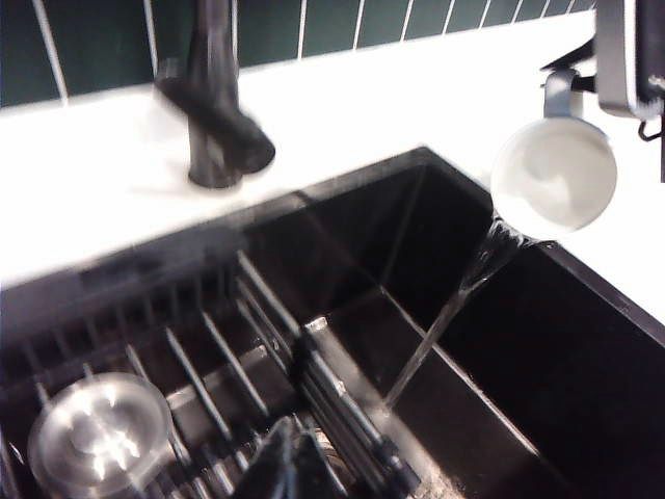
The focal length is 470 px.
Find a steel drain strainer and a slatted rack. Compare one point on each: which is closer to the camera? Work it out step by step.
Steel drain strainer: at (99, 437), depth ≈ 30.9 cm
Slatted rack: at (209, 364), depth ≈ 38.4 cm
Comparison: 30.9 < 38.4
Closer: steel drain strainer
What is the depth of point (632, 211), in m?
0.517
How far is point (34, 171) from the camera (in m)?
0.399
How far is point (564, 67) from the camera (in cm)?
35.4
